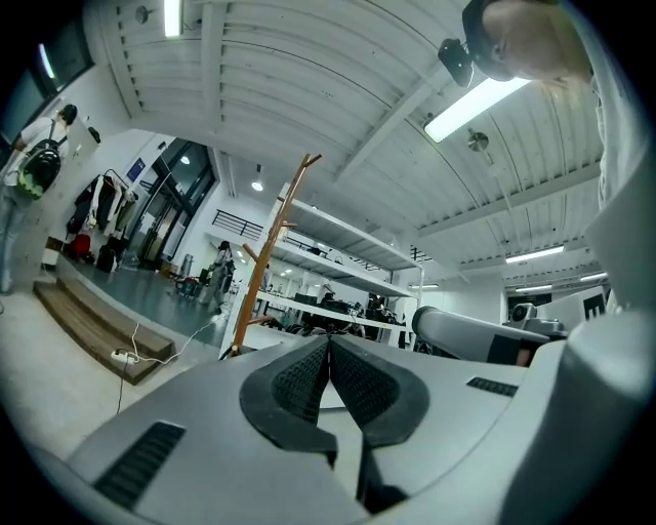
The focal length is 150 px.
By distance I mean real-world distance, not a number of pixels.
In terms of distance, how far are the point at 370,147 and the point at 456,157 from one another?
1006 millimetres

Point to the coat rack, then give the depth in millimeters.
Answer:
(265, 260), 518 millimeters

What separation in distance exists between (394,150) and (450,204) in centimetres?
126.5

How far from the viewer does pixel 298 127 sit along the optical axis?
145.6cm

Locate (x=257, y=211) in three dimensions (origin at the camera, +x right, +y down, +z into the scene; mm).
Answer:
(-3116, -2266, 6471)

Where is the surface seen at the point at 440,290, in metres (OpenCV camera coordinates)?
(3.969, 1.013, 4.679)

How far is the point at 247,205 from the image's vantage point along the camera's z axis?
6327 mm

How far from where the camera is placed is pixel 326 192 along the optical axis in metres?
2.198

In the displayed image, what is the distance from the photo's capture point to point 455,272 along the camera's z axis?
3482 mm

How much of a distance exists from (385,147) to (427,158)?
20.13 inches

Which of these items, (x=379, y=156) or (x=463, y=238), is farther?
(x=463, y=238)

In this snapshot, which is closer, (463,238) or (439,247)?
(463,238)

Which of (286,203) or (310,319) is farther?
(310,319)

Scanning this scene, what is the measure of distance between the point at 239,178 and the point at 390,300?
21.487 ft

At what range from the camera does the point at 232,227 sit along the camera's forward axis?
5944 millimetres

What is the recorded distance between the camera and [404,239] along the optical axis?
8.377 ft

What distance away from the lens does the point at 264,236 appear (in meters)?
1.119

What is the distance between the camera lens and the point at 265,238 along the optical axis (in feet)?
3.691
